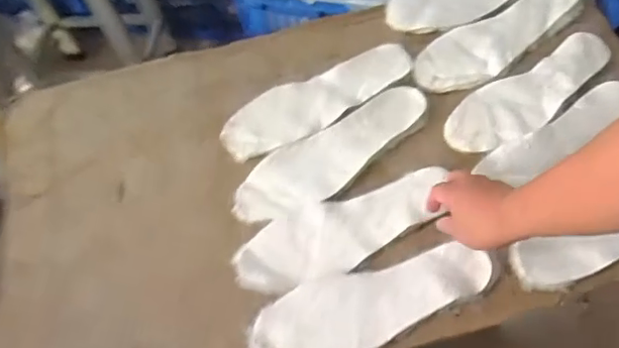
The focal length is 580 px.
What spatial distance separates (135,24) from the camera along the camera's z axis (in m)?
1.596

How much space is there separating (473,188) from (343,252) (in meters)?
0.164

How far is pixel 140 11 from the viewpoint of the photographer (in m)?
1.570

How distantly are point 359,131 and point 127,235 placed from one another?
309mm

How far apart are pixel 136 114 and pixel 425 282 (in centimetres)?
44.2

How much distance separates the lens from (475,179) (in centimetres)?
58.8

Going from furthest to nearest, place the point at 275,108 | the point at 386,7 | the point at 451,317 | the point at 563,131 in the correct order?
the point at 386,7 → the point at 275,108 → the point at 563,131 → the point at 451,317

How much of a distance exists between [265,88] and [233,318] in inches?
12.81

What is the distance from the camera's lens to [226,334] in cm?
62.8

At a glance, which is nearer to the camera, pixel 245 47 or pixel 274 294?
pixel 274 294

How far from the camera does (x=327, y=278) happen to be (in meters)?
0.627

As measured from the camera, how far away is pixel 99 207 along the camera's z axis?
2.380ft

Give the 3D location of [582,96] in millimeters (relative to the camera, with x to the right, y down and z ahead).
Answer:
(344, -98, 711)

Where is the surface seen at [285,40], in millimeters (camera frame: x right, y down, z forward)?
(-32, -184, 826)

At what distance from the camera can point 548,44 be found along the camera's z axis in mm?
788

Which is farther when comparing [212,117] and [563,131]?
[212,117]

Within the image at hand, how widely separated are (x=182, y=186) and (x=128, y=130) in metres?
0.115

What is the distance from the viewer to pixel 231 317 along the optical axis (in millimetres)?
637

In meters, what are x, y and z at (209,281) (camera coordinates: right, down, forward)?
(-0.110, 0.121, 0.655)

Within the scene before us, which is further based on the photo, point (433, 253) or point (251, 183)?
point (251, 183)

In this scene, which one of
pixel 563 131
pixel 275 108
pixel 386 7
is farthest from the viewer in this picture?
pixel 386 7

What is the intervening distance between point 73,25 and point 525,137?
1.299 metres

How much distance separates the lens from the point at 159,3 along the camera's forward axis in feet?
5.155
